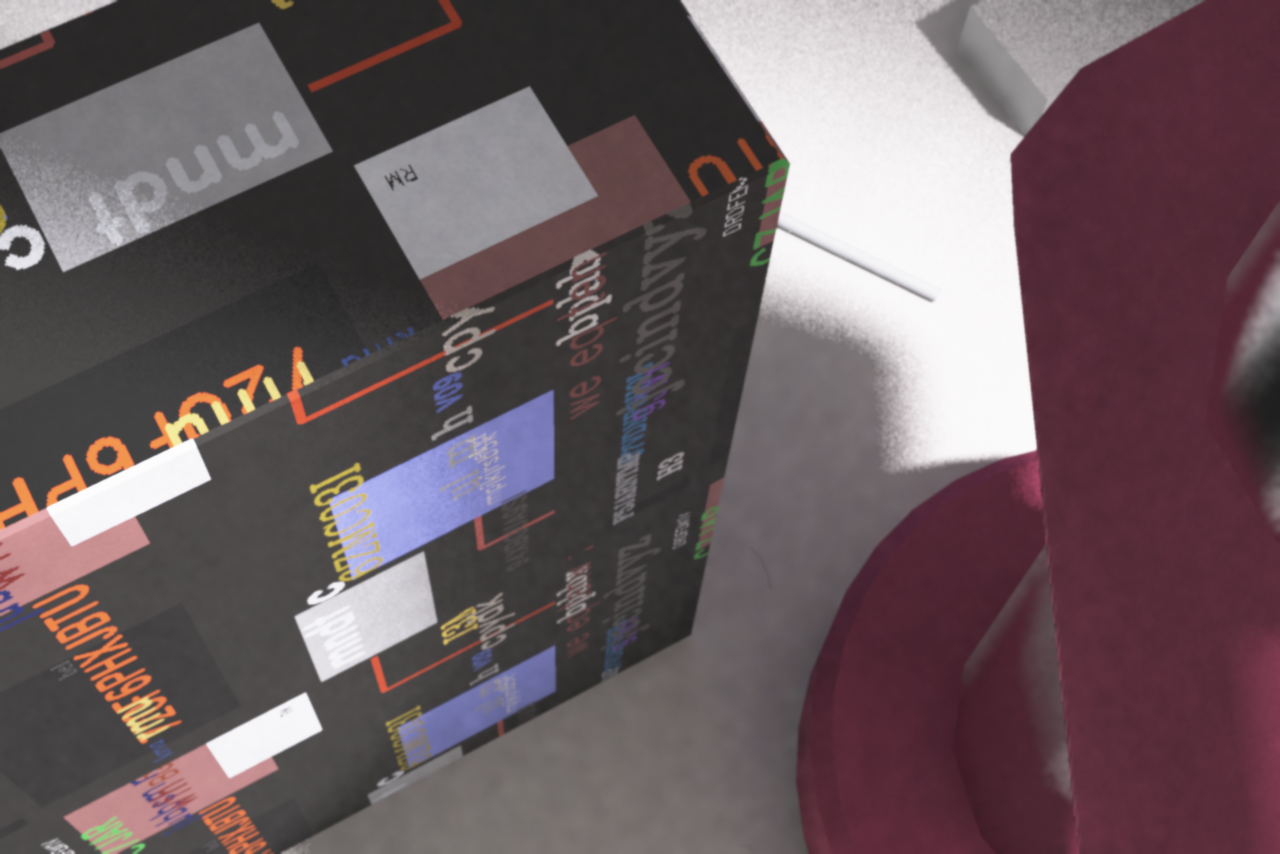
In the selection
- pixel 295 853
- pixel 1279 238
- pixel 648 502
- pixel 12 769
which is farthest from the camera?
pixel 295 853

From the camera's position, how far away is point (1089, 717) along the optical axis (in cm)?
25.9

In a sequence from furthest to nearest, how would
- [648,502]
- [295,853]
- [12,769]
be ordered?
[295,853] > [648,502] > [12,769]

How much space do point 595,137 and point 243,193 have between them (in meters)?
0.046

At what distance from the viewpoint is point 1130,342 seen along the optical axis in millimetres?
259

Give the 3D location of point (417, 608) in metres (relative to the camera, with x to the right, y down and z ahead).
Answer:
(-0.038, 0.031, 0.332)

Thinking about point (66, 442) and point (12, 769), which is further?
point (12, 769)

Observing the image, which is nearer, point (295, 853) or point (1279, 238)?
point (1279, 238)

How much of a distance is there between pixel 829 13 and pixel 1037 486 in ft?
0.512

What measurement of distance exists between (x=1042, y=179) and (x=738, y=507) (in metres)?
0.187

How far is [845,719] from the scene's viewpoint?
407mm

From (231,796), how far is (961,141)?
0.832ft

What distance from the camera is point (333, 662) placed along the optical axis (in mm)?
333

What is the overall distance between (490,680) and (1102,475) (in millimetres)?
167

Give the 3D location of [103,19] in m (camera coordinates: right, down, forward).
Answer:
(-0.071, -0.054, 0.260)

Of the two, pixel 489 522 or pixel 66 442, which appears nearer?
pixel 66 442

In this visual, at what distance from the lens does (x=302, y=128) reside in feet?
0.834

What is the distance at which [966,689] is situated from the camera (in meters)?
0.402

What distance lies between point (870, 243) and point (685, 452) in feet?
0.564

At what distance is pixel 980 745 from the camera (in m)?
0.383

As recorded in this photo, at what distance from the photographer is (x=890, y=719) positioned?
407mm

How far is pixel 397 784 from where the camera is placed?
42.6 centimetres

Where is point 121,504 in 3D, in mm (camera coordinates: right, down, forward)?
(-64, 10, 240)
